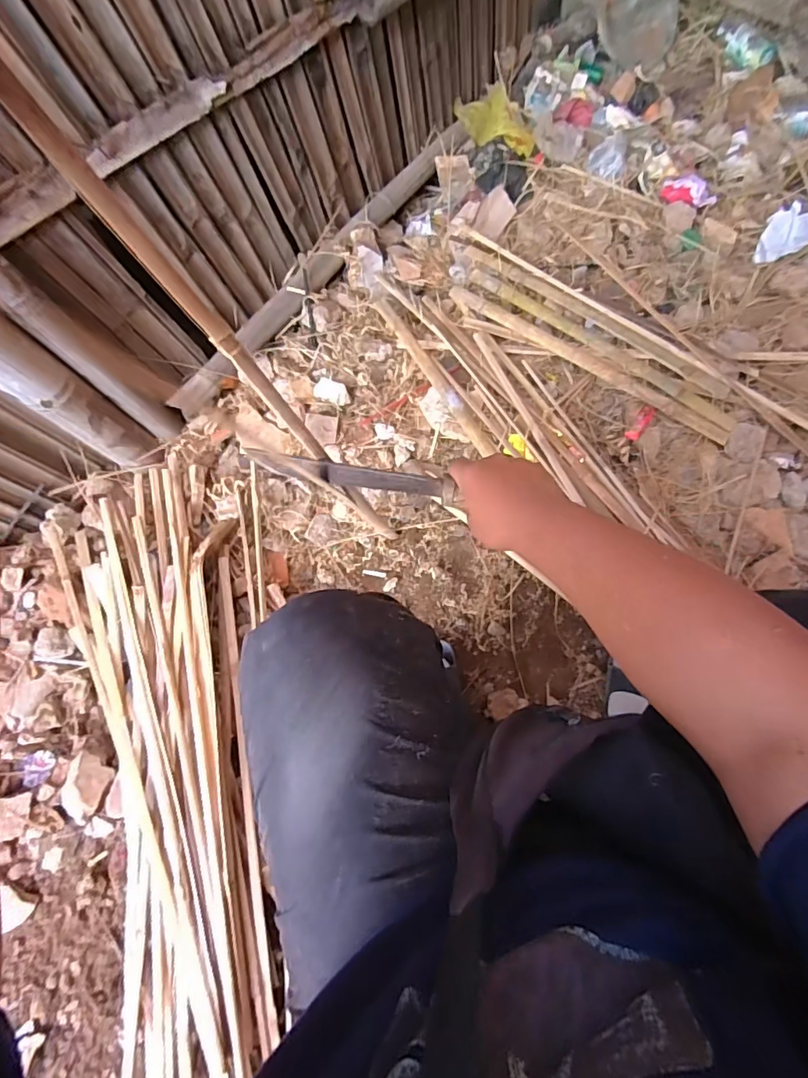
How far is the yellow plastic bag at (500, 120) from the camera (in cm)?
105.2
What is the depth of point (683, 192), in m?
0.950
